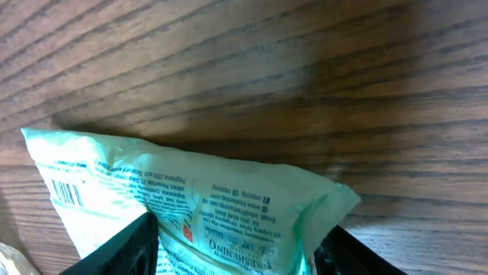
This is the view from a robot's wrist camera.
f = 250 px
If this shot were printed on clear film and looked at from the back, would the green packet located at (191, 191) appear on the left or right of the barcode located at (67, 192)?
=> left
For an arm entering from the left edge of the camera's view, which of the barcode located at (67, 192) or the green packet located at (191, 191) is first in line?
=> the barcode
